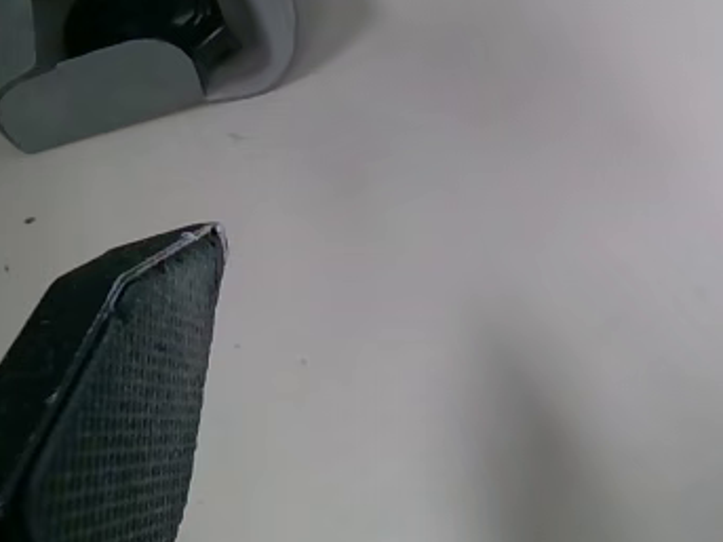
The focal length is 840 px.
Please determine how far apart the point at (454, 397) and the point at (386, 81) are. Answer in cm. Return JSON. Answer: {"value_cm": 11.4}
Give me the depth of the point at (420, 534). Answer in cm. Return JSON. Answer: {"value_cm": 18.0}
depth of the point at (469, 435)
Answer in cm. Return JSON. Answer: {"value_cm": 19.2}
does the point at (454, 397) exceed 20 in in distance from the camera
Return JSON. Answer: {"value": false}
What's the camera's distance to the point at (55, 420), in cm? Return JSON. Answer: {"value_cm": 6.4}
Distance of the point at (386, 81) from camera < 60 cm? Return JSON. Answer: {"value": true}
